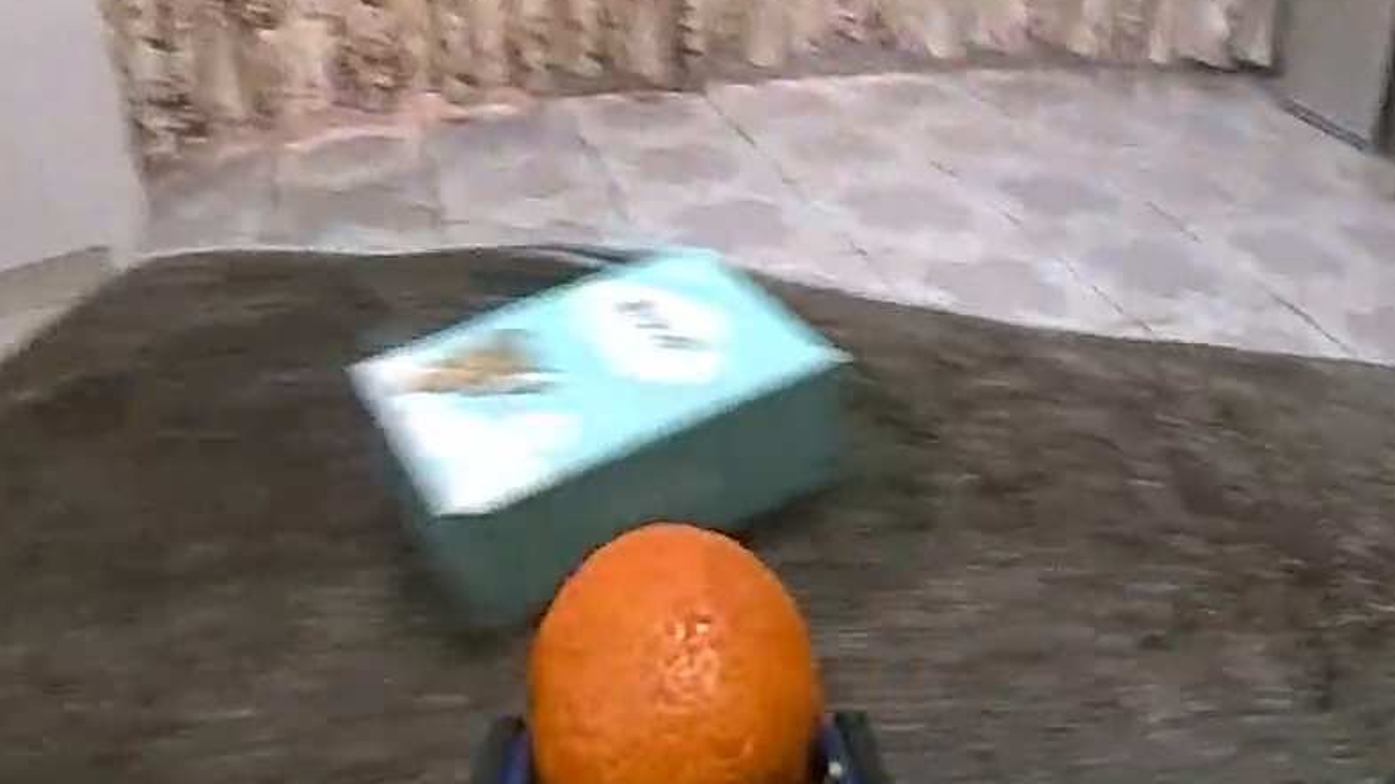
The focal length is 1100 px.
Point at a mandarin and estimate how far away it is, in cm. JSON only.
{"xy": [677, 736], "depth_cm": 10.5}
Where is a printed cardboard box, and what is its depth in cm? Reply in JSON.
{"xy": [605, 420], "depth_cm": 27.0}
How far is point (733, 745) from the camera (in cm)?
10.5
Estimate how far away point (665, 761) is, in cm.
10.4
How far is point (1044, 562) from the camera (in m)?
0.285
